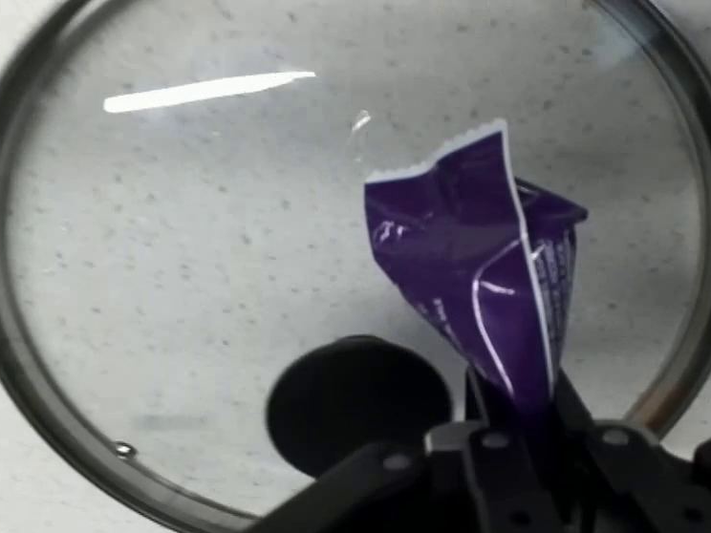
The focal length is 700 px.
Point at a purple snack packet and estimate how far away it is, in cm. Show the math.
Pixel: (470, 227)
Edges: (428, 320), (562, 197)
Span in the image = sqrt((562 - 428)^2 + (320 - 197)^2) = 182 px
Physical span: about 3.7 cm
Depth = focal length * physical span / span in the image = 700 * 3.7 / 182 = 14.2 cm
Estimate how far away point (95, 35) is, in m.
0.211
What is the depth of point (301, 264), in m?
0.258
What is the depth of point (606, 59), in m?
0.220
